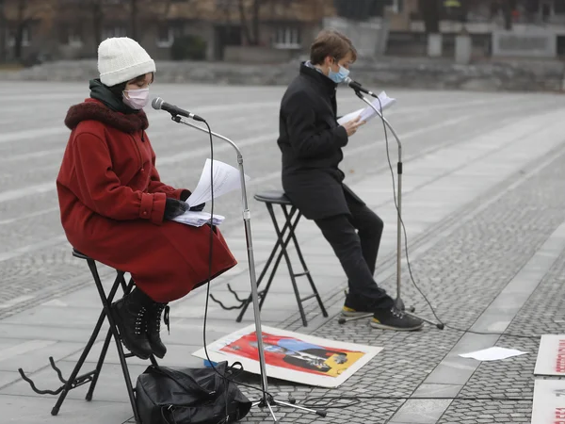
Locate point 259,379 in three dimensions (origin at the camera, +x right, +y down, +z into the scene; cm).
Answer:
(-12, 89, 623)

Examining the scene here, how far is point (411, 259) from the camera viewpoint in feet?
32.8

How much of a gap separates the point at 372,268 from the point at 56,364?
92.7 inches

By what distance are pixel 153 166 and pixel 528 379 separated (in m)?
2.32

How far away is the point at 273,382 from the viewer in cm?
625

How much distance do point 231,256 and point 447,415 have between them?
4.33ft

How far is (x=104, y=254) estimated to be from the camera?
5341 millimetres

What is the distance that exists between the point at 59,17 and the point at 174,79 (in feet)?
80.5

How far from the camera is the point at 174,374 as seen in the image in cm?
547

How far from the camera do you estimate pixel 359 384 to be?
245 inches

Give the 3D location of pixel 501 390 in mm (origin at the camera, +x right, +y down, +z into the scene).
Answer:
(1138, 928, 6068)

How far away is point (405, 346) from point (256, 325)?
1.76m

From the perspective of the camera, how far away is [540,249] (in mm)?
10455

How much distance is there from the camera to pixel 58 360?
6779 millimetres

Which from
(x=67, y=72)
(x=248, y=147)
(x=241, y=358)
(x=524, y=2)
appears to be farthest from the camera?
(x=524, y=2)

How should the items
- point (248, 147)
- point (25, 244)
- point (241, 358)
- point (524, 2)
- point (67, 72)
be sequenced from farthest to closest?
point (524, 2) > point (67, 72) > point (248, 147) > point (25, 244) > point (241, 358)

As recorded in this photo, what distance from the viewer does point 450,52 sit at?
182ft

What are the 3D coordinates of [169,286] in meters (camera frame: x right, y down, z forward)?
(-0.51, 0.34, 5.28)

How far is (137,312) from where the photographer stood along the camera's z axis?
5498mm

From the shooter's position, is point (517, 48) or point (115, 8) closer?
point (517, 48)

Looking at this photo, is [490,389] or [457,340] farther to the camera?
[457,340]

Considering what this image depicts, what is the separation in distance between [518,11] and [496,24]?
1397 millimetres

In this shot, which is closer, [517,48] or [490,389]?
[490,389]
